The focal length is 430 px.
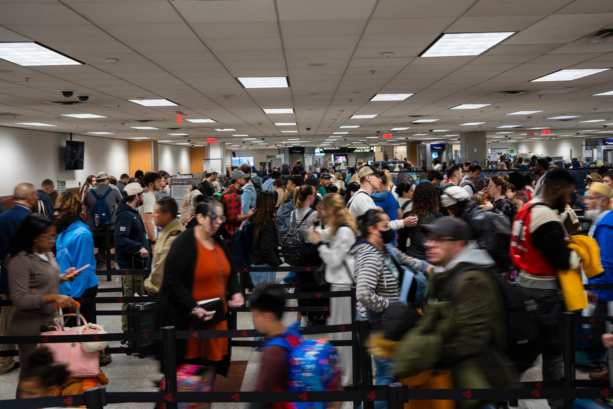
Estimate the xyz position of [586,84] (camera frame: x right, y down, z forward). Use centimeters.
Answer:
(621, -265, 959)

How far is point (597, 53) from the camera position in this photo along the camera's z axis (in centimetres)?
660

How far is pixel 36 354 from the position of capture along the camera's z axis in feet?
7.18

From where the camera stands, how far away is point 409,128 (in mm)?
21578

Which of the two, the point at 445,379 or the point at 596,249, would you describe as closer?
the point at 445,379

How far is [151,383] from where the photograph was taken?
379 cm

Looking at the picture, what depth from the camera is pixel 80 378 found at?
2.91m

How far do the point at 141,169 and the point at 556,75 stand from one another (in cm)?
2425

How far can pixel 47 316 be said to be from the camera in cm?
321

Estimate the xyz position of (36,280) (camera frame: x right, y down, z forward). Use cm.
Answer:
(-196, 55, 314)

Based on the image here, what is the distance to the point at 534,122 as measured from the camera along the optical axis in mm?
19484

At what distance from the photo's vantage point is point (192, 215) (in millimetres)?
5477

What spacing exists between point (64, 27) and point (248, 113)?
8.74 meters

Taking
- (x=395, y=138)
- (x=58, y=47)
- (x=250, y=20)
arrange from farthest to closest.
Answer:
(x=395, y=138), (x=58, y=47), (x=250, y=20)

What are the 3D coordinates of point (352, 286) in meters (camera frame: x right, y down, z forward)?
(0.37, 0.65, 3.43)

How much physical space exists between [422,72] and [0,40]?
6.27m

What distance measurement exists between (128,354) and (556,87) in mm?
10135

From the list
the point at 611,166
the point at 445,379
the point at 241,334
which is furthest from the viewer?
the point at 611,166

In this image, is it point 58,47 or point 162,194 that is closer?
point 58,47

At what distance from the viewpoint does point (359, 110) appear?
13.5m

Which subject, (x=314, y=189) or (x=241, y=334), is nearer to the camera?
(x=241, y=334)

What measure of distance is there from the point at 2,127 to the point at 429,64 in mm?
15640

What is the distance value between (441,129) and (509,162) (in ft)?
27.1
